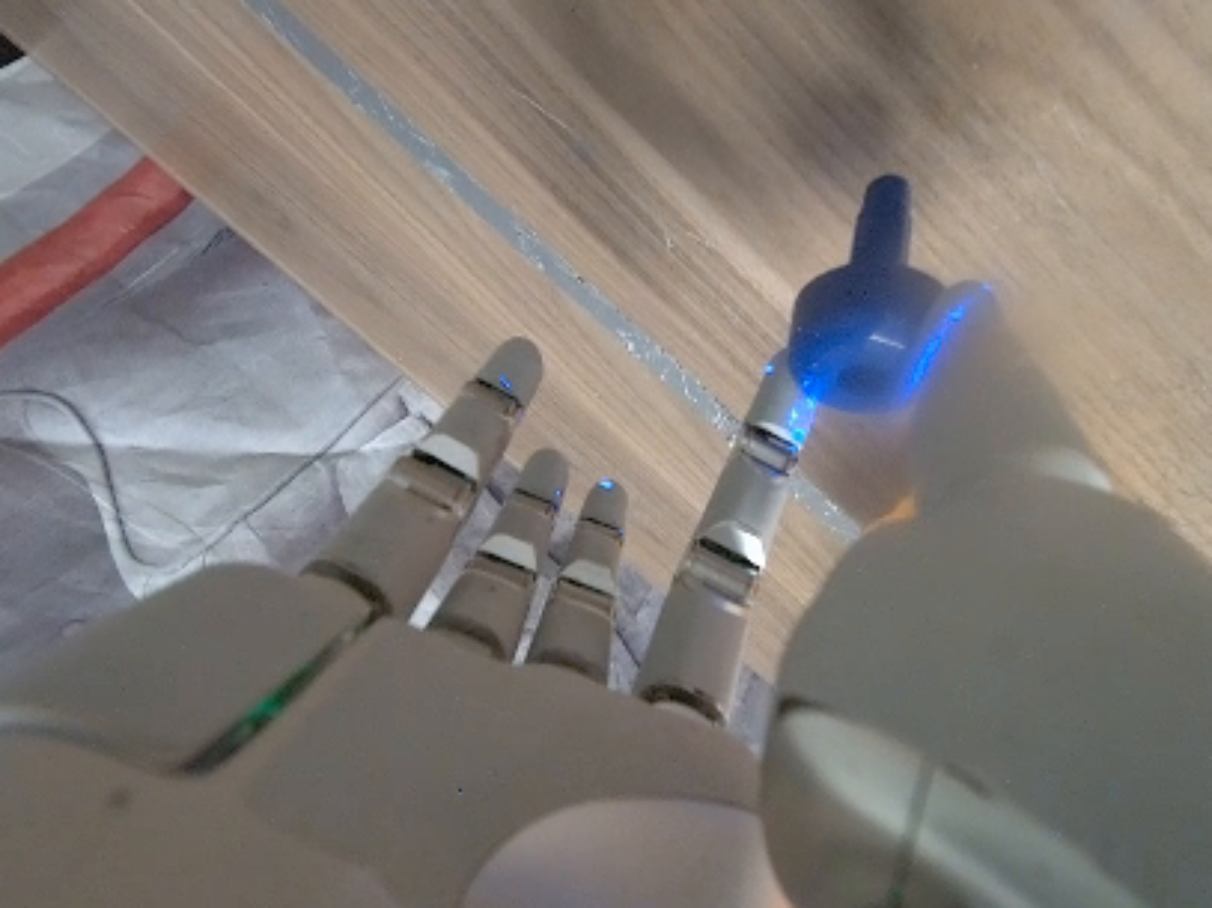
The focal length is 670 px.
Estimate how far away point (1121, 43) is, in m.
0.13
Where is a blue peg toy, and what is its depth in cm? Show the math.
Pixel: (874, 305)
Opposite edges: (819, 275), (926, 313)
Size in the image = √((926 − 819)² + (313 − 275)²) = 114 px
Physical size ≈ 2.2 cm
Depth = focal length × physical size ÷ size in the image = 670 × 2.2 ÷ 114 = 12.9 cm
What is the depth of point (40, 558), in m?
0.41
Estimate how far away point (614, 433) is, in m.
0.37
